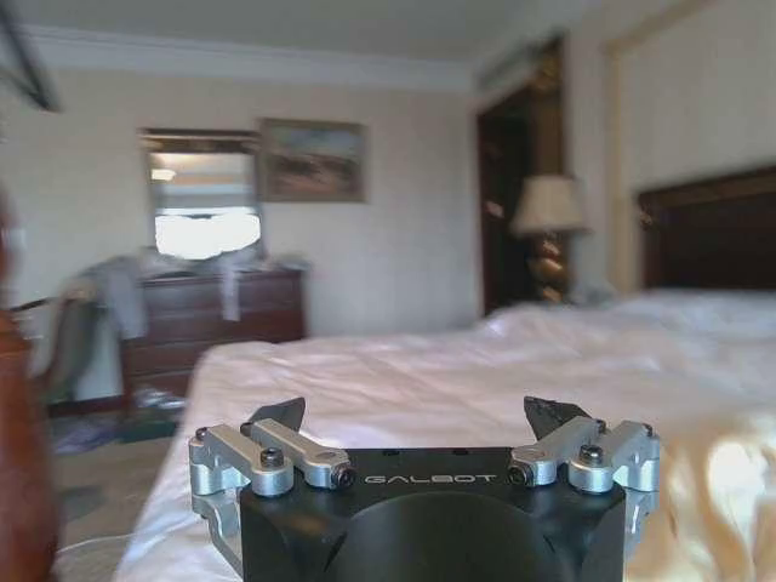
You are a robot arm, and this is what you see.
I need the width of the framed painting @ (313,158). 0.77 metres
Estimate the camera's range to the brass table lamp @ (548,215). 2.72 metres
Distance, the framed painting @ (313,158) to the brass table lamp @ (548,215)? 1.87 metres
